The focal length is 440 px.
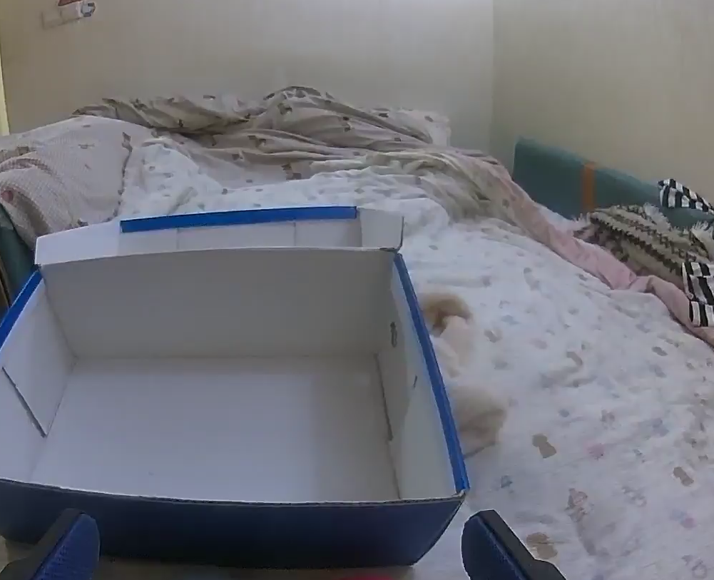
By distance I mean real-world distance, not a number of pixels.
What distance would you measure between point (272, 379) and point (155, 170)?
2.808 ft

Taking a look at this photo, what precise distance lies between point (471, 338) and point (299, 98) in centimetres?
131.5

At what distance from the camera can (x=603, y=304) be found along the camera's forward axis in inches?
28.52

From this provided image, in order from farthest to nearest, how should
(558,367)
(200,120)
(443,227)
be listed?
(200,120) → (443,227) → (558,367)

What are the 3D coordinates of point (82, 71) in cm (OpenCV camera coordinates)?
(-102.4, -96.6, 137.5)

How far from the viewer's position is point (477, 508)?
0.32 metres

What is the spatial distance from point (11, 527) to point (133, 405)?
168mm

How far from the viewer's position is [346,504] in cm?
19.2

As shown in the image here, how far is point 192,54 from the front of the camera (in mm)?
1483

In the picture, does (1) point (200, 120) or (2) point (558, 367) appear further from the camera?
(1) point (200, 120)

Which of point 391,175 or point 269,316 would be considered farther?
point 391,175

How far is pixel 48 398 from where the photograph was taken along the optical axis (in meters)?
0.33

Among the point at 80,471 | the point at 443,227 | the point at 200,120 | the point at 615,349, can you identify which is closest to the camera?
the point at 80,471

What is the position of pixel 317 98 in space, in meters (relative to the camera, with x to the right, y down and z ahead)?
(-0.116, -0.721, 1.526)

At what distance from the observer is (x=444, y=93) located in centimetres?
177.8

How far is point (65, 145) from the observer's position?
2.718 ft

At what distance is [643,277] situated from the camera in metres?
0.82

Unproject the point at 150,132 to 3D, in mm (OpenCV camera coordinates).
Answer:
(-631, -547, 1257)

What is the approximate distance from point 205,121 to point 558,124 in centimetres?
128.0

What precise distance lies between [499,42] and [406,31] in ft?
1.38

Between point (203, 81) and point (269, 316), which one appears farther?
point (203, 81)

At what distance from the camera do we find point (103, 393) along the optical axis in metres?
0.37

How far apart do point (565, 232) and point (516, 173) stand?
2.205 ft
